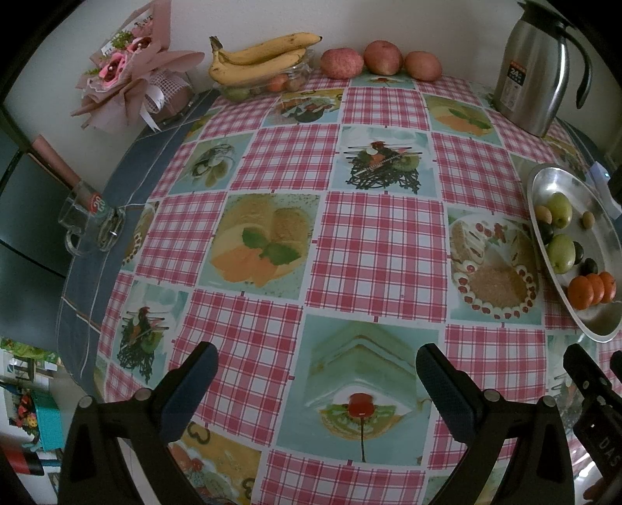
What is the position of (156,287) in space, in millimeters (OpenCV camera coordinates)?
(-192, 17, 242)

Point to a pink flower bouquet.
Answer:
(128, 81)

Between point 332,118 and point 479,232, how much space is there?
244mm

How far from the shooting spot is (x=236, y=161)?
0.289m

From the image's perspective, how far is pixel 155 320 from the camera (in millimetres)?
224

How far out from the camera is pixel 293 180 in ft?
0.841

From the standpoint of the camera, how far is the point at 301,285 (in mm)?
211

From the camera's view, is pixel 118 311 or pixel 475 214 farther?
pixel 118 311

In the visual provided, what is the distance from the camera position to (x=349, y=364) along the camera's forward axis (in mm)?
178

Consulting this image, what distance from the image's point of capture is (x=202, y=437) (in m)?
0.167

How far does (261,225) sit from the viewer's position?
242 mm

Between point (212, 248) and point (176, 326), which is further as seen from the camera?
point (212, 248)

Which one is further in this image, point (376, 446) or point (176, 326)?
point (176, 326)

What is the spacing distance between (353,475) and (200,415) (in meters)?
0.146

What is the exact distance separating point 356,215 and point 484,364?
18.4cm

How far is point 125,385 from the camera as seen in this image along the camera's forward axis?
0.199m

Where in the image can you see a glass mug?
(83, 228)

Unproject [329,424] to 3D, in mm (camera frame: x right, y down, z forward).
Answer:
(11, 118, 160)

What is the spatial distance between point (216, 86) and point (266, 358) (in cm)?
46.8
